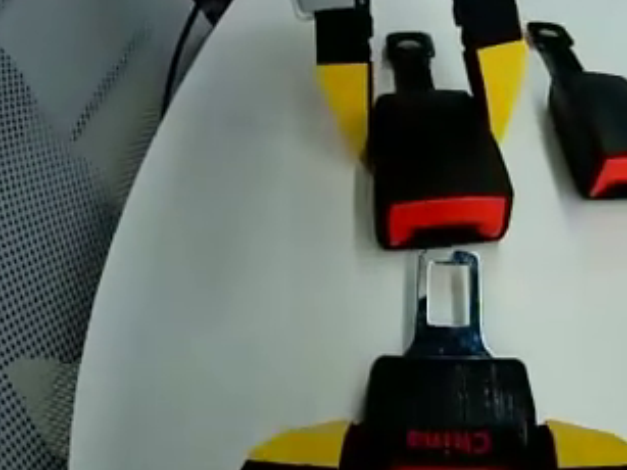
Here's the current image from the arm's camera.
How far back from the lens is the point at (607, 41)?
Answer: The depth is 24 centimeters.
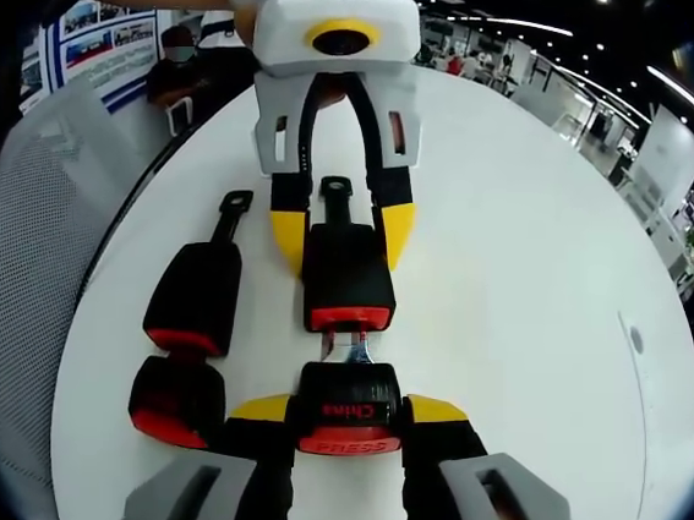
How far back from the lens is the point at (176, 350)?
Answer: The depth is 12 centimeters.
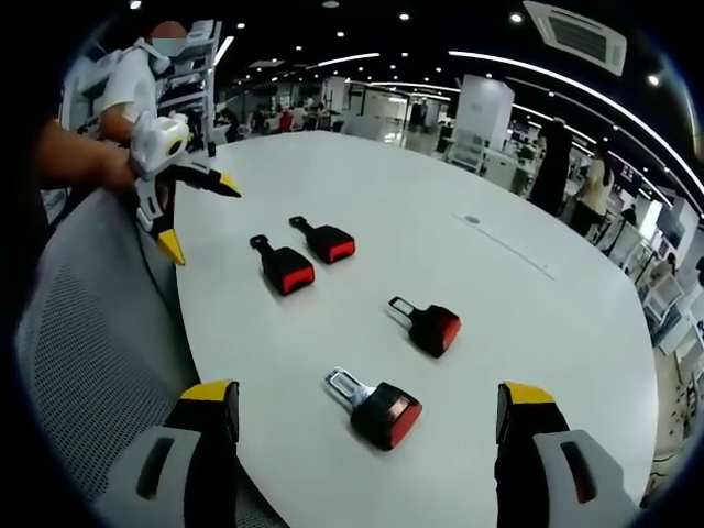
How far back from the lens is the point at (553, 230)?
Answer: The depth is 63 centimeters.
